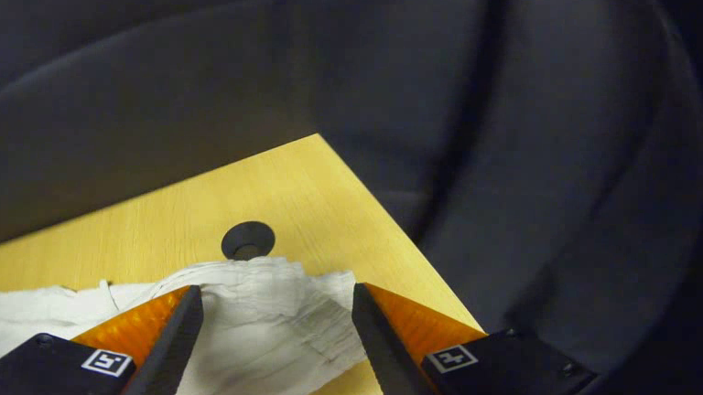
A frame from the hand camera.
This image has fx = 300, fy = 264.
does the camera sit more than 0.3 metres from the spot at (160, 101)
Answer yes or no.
no
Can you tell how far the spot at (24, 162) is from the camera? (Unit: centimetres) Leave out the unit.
15.8
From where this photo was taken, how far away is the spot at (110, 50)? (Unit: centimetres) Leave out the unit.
14.5
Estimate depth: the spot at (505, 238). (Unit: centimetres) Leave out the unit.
43.7
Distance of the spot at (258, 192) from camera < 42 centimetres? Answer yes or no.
yes
